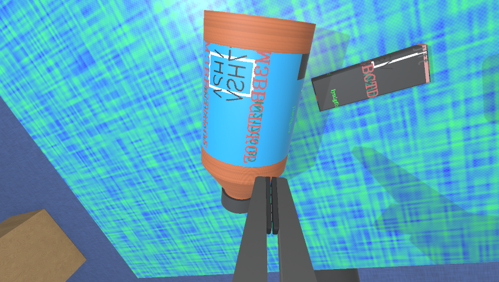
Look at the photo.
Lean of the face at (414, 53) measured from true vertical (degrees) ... 89 deg
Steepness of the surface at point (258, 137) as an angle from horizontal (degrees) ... 25 deg
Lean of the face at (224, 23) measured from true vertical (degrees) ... 68 deg
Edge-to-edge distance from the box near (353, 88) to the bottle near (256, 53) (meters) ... 0.011 metres
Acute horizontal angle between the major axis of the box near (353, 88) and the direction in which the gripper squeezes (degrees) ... 24 deg
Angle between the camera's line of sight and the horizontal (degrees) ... 61 deg
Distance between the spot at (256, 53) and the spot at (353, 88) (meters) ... 0.081 metres
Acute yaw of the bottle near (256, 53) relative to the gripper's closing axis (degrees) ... 86 deg
